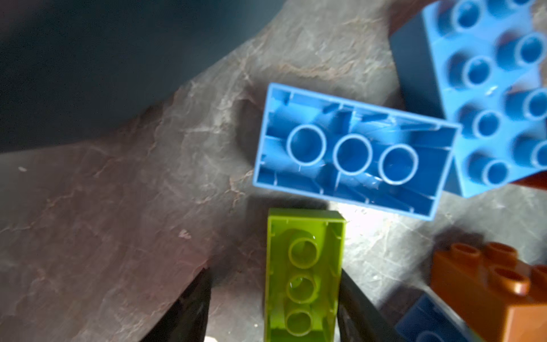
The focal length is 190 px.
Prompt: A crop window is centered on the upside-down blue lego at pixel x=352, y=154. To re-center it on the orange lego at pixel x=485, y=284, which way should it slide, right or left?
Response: Right

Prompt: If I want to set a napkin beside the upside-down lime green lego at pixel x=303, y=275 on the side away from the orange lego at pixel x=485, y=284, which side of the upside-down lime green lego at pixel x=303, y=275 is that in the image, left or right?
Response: Left

